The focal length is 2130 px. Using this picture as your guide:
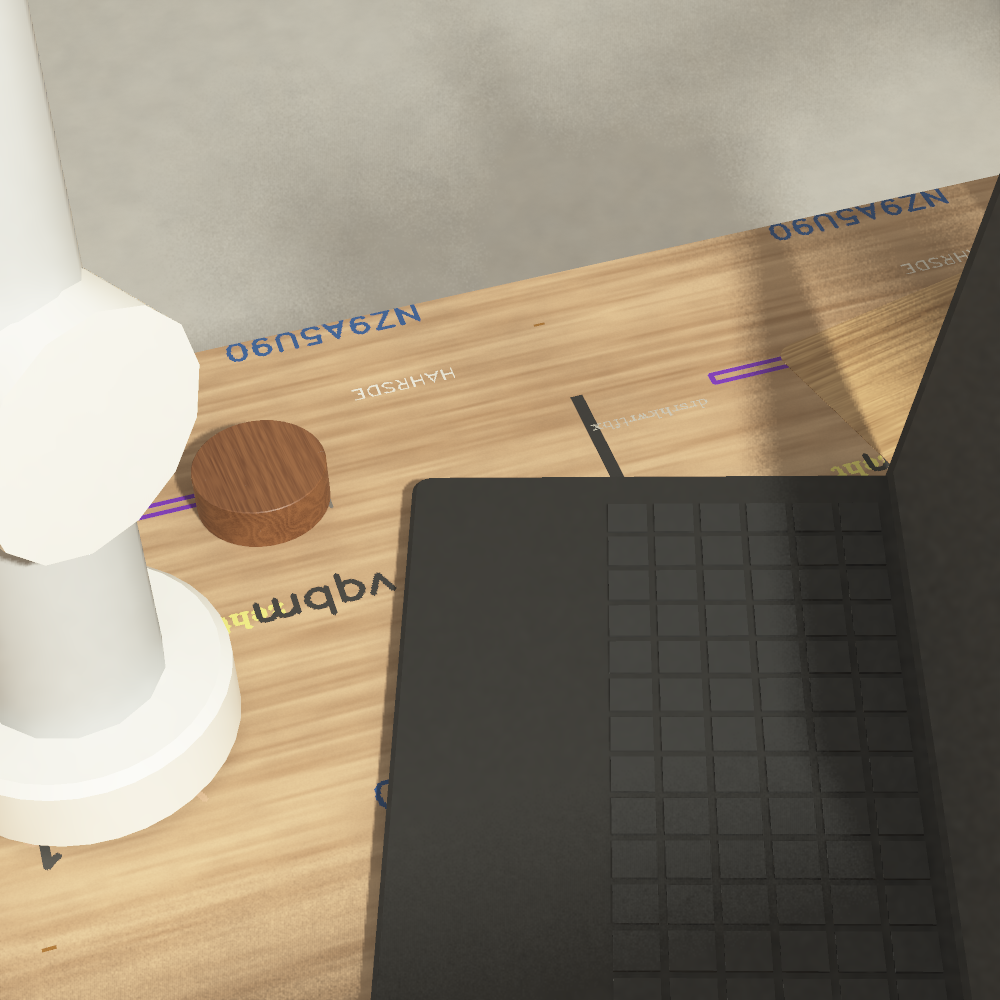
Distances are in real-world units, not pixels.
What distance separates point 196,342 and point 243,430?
1.327m

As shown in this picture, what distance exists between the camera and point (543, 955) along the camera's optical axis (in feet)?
2.391

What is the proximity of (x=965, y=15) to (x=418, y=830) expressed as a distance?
2.063 meters

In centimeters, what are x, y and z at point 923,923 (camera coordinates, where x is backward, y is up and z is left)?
(-73.1, -14.5, -14.5)

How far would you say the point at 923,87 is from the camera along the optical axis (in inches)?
98.52

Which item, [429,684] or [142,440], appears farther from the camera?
[429,684]

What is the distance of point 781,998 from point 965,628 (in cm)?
14.7

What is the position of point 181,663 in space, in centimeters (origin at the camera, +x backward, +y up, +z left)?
(-79.9, -6.1, 11.9)

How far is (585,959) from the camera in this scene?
0.727 metres

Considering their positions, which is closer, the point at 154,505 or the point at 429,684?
the point at 429,684

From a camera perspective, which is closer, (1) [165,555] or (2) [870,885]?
(2) [870,885]

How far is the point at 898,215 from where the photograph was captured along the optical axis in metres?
1.037

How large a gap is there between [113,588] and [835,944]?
277 mm

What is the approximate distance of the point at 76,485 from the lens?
0.677 meters

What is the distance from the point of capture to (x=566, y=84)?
8.309 ft

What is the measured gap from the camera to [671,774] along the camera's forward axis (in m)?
0.781

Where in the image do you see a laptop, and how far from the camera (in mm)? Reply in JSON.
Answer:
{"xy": [709, 722], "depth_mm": 799}

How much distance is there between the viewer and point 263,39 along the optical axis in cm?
262.6
